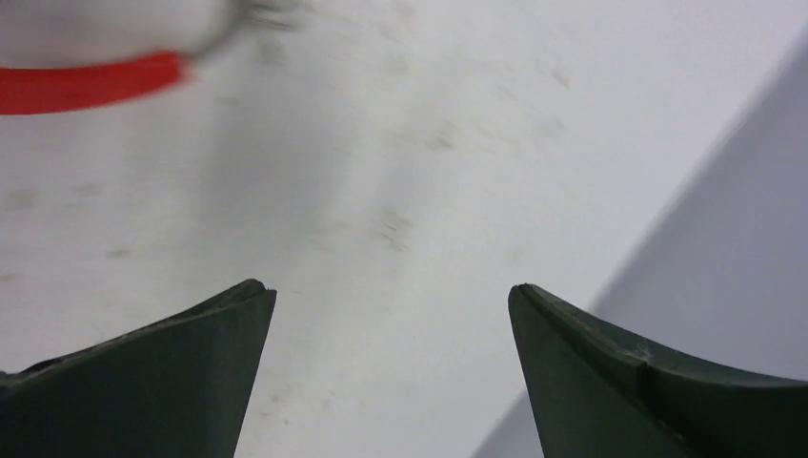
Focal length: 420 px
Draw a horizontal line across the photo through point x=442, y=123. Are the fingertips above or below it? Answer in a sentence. In the photo, the fingertips are below point x=442, y=123.
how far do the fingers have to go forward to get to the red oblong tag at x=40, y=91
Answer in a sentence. The red oblong tag lies ahead of the gripper tips, along the gripper axis, by 5.7 centimeters.
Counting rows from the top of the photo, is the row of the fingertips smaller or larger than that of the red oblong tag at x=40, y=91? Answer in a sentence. The row number is larger for the fingertips.
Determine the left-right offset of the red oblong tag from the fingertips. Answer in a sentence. In the left-right direction, the red oblong tag is displaced from the claw by 13.3 centimeters left.
